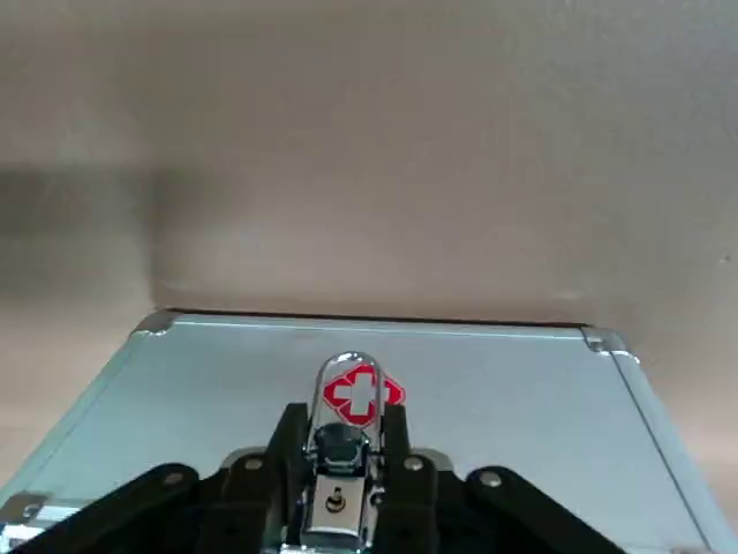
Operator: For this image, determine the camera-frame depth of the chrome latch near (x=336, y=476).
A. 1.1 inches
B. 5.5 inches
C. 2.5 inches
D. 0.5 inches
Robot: B
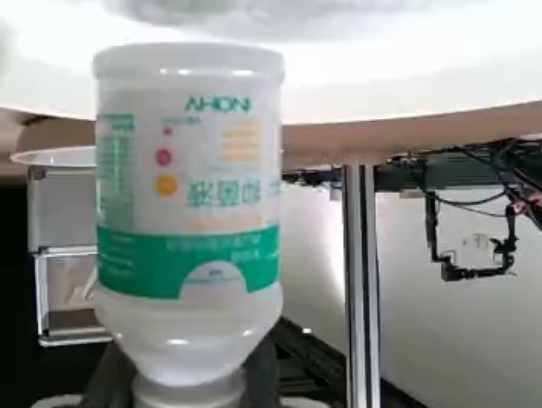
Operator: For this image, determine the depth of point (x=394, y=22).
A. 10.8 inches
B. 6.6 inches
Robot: B
